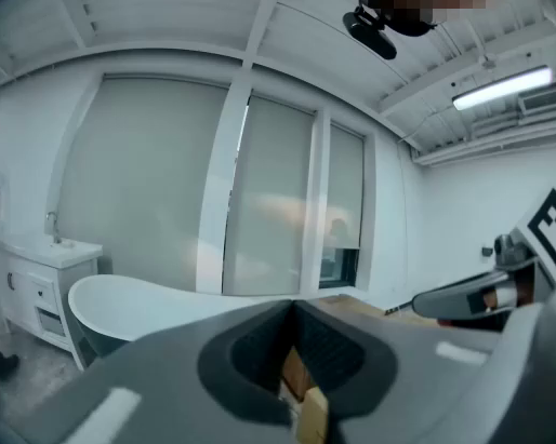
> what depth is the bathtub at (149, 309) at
Around 3 feet.
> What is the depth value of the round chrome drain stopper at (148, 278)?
Not in view.
